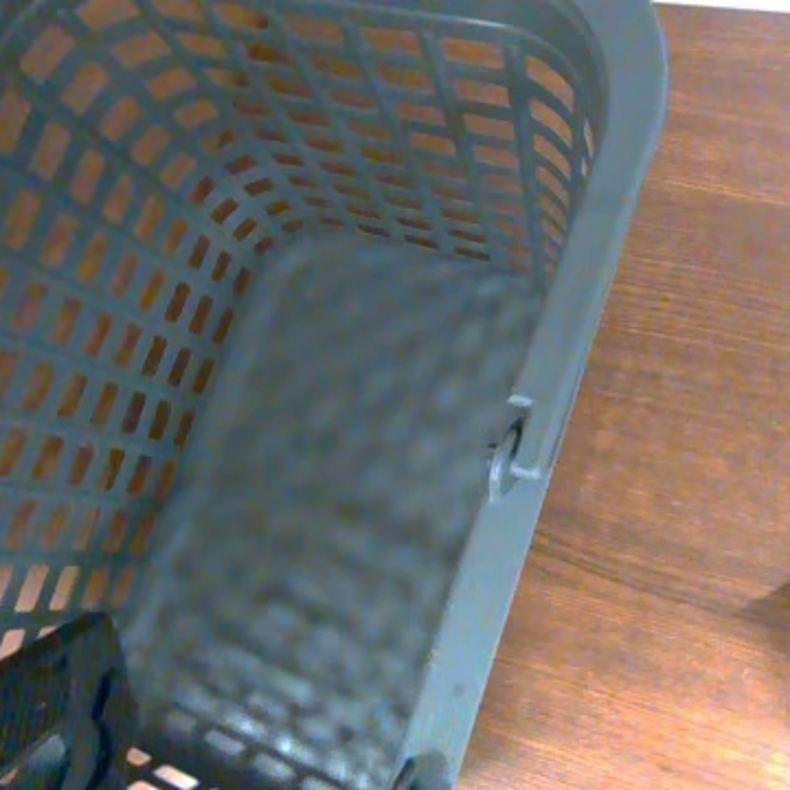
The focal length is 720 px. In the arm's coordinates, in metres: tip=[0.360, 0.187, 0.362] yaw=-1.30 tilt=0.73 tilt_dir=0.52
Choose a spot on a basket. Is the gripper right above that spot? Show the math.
Basket: pixel (207, 233)
Going straight down, the gripper lands at: (601, 589)
Offset right in the picture ≈ -0.237 m
Offset up in the picture ≈ 0.217 m
Picture right, in the arm's axes = (cos(yaw), sin(yaw)) = (cos(-1.30), sin(-1.30)) = (0.267, -0.964)
Picture up, in the arm's axes = (-sin(yaw), cos(yaw)) = (0.964, 0.267)
Move = offset right · picture right + offset up · picture up = -0.237 · (0.267, -0.964) + 0.217 · (0.964, 0.267) = (0.146, 0.286) m
Goal = tip + move = (0.360, 0.187) + (0.146, 0.286) = (0.506, 0.473) m
Length of the move = √(0.146² + 0.286²) = 0.321 m
Lined up (within 0.02 m)? 0.321 ≥ 0.02, so no
